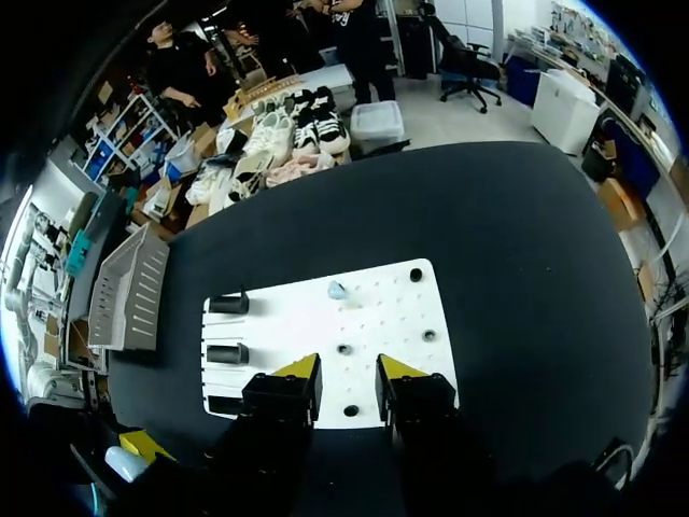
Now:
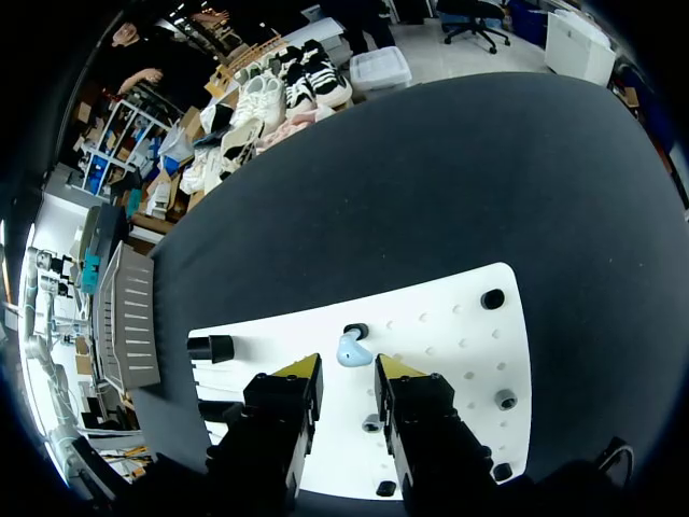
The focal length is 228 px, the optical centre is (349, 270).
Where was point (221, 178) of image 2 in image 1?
[229, 196]
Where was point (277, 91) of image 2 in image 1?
[287, 129]
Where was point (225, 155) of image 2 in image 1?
[237, 178]
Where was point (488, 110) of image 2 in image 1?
[436, 173]
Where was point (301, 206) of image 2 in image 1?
[310, 222]
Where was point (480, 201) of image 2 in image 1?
[417, 227]
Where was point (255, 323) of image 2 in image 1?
[269, 289]
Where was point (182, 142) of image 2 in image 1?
[189, 155]
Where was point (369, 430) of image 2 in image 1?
[341, 351]
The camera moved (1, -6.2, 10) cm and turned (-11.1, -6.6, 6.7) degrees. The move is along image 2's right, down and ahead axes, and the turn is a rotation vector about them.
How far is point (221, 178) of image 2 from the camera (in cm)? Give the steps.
Match in image 1: (229, 196)
Lens distortion: too large to triangulate
Estimated depth ≈ 53.4 cm
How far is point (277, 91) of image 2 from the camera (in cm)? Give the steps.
Match in image 1: (287, 129)
Lens distortion: too large to triangulate
Estimated depth ≈ 55.6 cm
